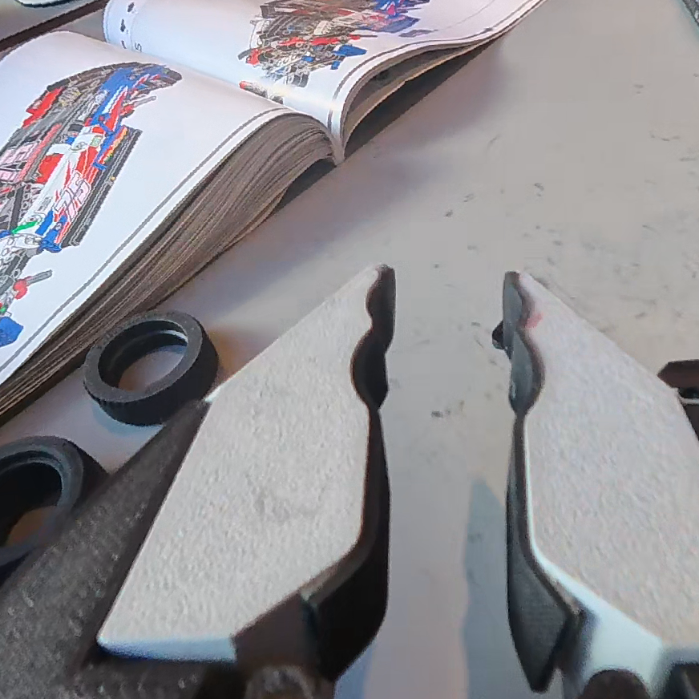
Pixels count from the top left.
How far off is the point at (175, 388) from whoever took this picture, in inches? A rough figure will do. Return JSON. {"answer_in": 9}
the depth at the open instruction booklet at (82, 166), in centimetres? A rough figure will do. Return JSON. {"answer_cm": 30}
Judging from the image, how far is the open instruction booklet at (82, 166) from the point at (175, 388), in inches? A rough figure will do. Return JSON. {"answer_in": 5}
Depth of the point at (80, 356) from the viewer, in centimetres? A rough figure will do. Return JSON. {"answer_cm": 26}
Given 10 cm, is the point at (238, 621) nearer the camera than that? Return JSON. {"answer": true}
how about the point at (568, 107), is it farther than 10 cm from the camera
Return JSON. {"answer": true}
